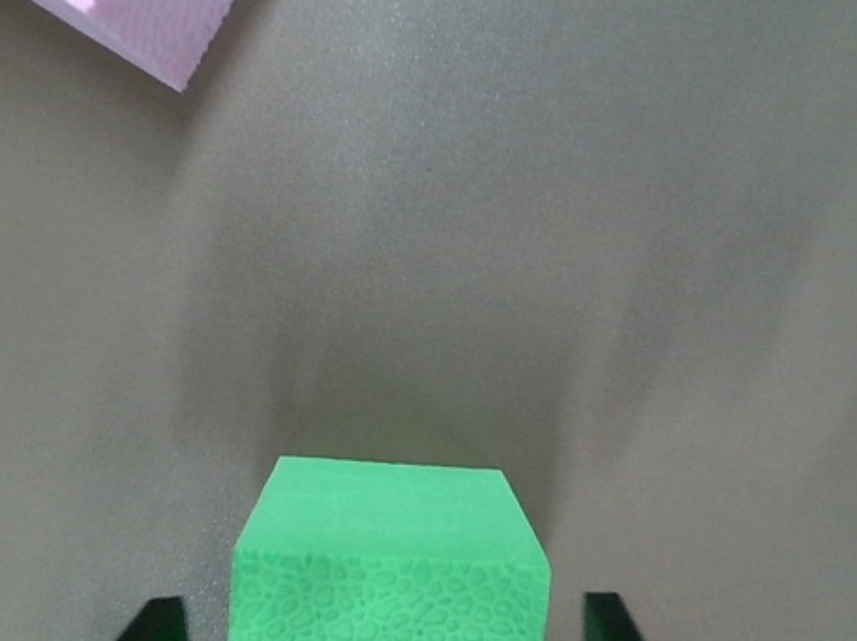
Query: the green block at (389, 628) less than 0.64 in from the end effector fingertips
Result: no
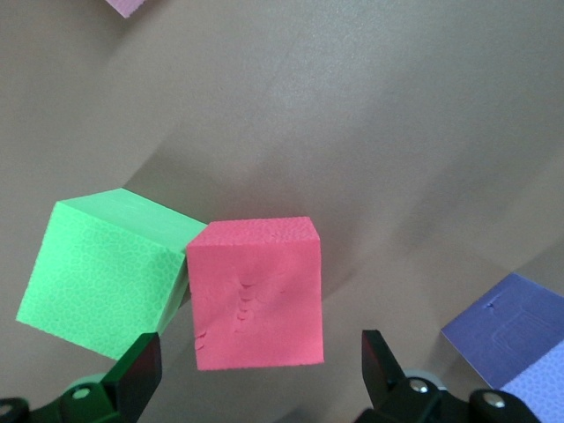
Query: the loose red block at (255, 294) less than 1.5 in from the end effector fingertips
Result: yes
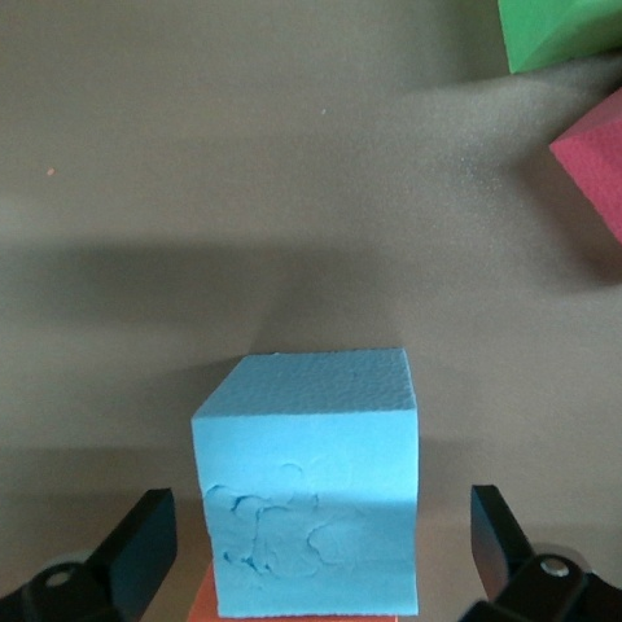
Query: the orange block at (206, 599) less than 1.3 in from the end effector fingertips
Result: no
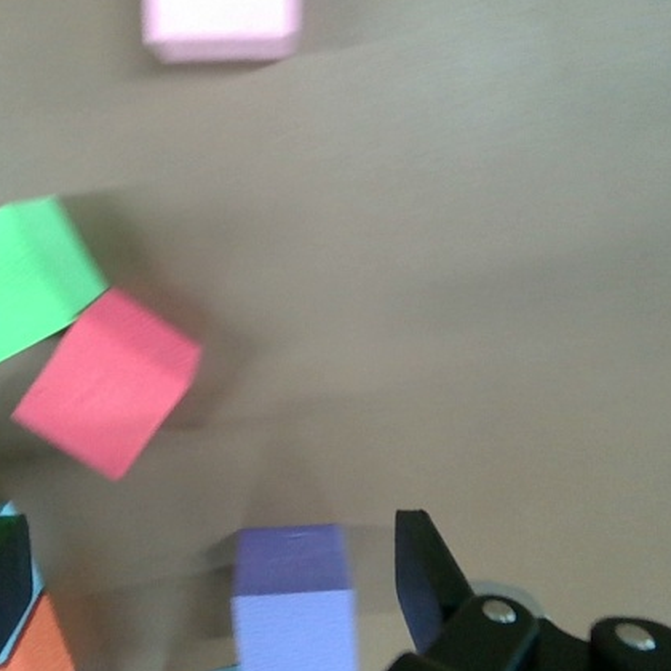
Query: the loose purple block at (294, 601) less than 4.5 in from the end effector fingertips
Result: no
